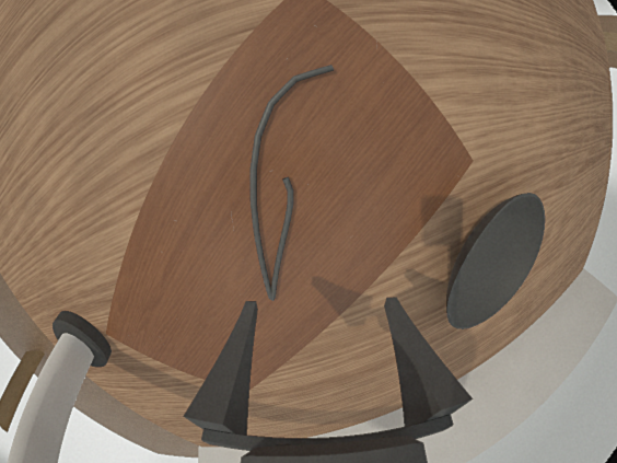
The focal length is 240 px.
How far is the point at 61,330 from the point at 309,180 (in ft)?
1.097

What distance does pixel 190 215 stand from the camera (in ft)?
0.516

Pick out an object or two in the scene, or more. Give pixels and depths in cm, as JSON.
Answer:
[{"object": "bowl", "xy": [495, 261], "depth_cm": 24.2}]

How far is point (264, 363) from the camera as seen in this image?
245mm

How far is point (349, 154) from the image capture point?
0.159 metres

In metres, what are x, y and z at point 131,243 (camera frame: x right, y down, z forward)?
(-0.143, 0.010, 0.157)

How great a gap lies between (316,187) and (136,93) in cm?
14.7

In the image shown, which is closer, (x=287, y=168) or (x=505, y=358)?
(x=287, y=168)

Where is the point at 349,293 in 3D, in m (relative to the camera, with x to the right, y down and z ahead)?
(0.038, 0.058, 0.215)

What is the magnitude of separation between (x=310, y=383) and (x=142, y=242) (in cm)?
27.2

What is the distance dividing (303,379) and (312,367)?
0.031 m

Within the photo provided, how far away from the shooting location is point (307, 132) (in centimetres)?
14.8

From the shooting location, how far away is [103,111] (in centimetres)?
11.0

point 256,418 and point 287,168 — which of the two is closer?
point 287,168

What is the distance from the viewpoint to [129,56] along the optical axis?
9.8cm

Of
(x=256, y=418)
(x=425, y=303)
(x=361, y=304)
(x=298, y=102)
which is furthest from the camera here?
(x=256, y=418)

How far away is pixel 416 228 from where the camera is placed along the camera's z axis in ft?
0.647

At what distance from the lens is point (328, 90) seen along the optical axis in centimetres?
13.8
